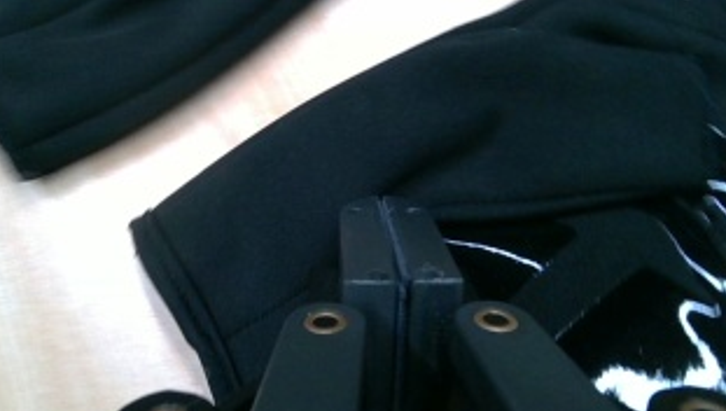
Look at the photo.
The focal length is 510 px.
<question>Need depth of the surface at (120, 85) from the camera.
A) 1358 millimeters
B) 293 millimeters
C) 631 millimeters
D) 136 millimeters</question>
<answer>D</answer>
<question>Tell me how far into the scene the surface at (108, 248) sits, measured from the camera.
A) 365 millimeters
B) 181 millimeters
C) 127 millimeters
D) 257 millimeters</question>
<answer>C</answer>
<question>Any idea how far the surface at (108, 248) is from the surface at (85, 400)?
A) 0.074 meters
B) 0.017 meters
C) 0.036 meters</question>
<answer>C</answer>
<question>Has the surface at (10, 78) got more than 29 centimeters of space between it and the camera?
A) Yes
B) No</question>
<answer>B</answer>
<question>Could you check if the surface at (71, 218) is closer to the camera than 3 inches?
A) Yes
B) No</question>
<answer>B</answer>
